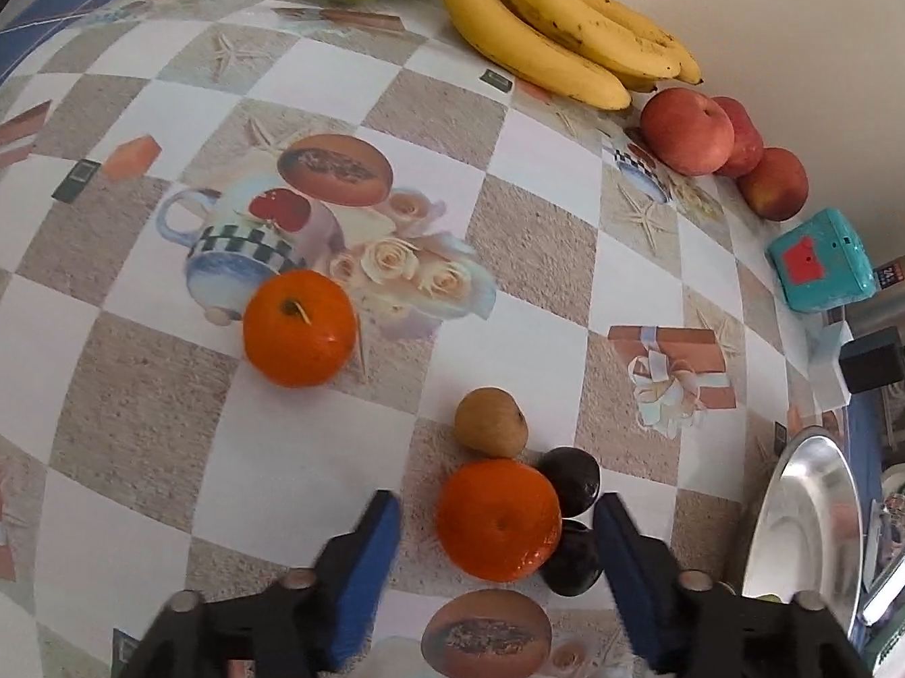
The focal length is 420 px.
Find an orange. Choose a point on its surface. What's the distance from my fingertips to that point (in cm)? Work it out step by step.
Where the fingertips would meet: pixel (492, 497), depth ≈ 13.1 cm
Orange: pixel (499, 512), depth ≈ 11.8 cm
Ahead = object depth − fingertip depth = 11.8 − 13.1 = -1.3 cm
Right of the fingertips ≈ 0.2 cm
Down from the fingertips ≈ 0.1 cm
Total distance = √(ahead² + right² + down²) = √((-1.3)² + 0.2² + 0.1²) = 1.3 cm
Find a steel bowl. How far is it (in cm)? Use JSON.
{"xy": [798, 540], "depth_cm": 24.3}
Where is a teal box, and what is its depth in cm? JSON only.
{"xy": [821, 262], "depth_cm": 26.9}
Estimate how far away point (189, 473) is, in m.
0.108
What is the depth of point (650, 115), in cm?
24.5
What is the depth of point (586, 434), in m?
0.177
